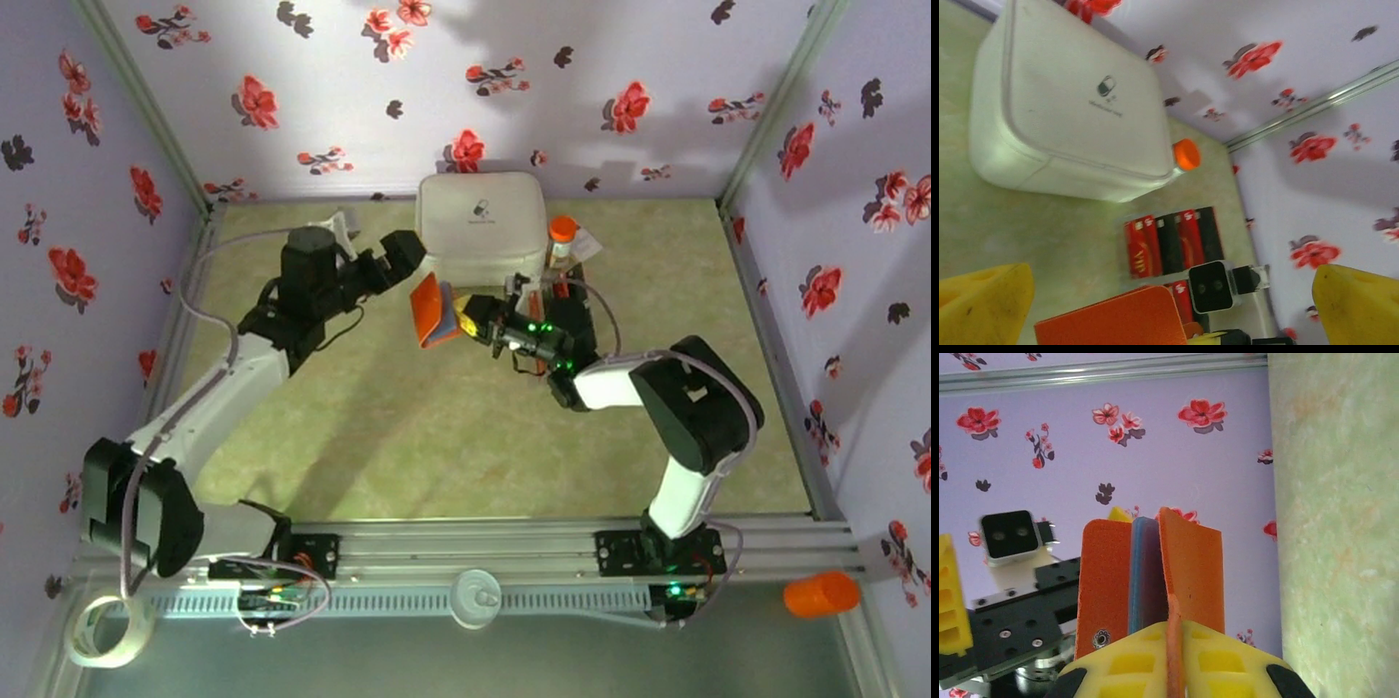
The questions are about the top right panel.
The forward distance from the fingertips along the gripper's pointing direction to the credit cards at pixel (x=1172, y=241) is 246mm.
